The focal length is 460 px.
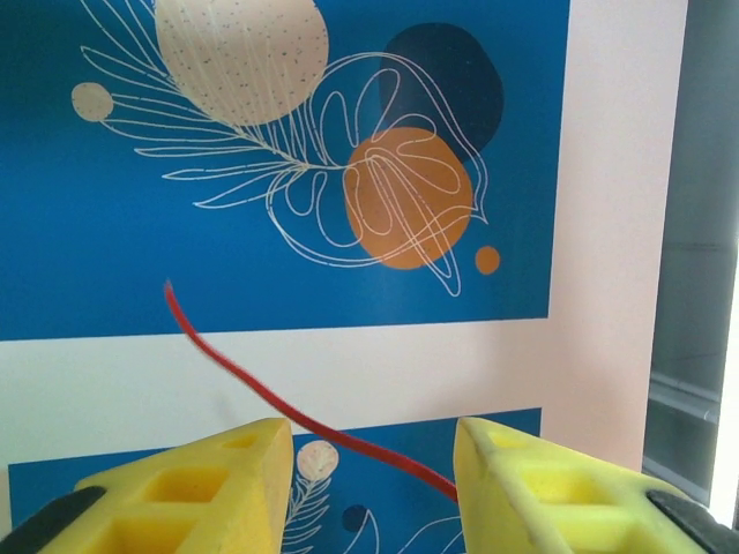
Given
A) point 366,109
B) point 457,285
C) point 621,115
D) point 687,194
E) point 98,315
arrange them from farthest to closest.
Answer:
point 687,194
point 621,115
point 457,285
point 366,109
point 98,315

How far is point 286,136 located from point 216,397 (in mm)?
290

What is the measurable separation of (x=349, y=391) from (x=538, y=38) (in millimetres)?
483

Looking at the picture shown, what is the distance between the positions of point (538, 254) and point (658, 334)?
0.256 metres

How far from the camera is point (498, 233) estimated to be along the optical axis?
1.849ft

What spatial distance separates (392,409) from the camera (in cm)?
55.1

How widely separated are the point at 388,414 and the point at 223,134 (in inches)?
14.49

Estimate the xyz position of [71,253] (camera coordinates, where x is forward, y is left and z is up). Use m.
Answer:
(0.436, 0.287, 0.023)

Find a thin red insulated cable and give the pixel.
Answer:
(289, 406)

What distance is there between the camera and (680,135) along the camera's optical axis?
0.627 meters

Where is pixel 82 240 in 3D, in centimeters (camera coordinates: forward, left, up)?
(43.7, 27.6, 3.5)

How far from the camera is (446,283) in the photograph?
0.551 meters

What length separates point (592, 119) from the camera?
58.3cm

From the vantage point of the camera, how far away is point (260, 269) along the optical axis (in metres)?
0.487

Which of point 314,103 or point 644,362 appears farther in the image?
point 644,362

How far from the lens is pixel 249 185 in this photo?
0.474 metres

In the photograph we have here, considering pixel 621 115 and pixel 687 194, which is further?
pixel 687 194

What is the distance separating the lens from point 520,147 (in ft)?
1.830
